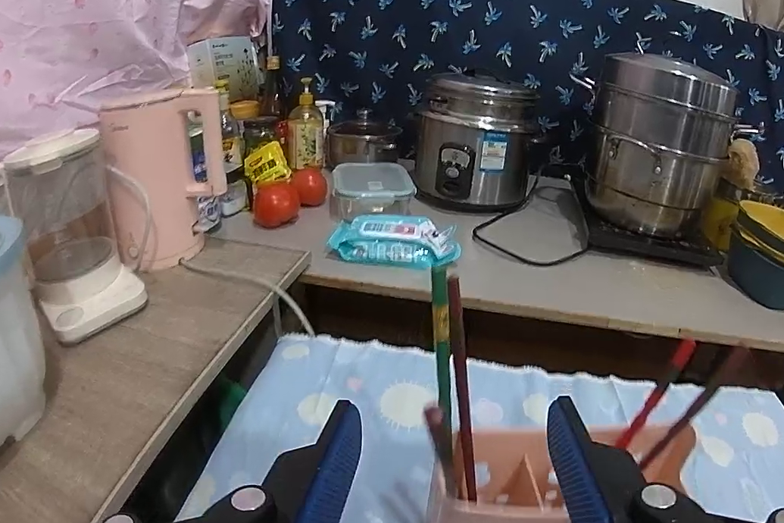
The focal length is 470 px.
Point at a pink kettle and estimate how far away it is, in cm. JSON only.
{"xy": [163, 184], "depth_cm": 53.7}
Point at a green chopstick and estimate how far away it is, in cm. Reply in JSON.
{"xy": [442, 355], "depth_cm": 25.0}
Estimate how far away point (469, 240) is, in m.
0.819
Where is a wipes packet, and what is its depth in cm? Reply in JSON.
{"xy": [393, 244], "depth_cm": 70.5}
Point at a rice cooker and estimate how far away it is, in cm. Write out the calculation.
Location: (477, 143)
Edge pixels: (463, 210), (483, 78)
Size in the image = √((483 − 463)² + (210 − 78)²) = 134 px
Actual size ≈ 26.3 cm
Depth = focal length × actual size ÷ size in the image = 470 × 26.3 ÷ 134 = 92.2 cm
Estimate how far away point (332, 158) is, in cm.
105.6
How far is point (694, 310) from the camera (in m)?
0.695
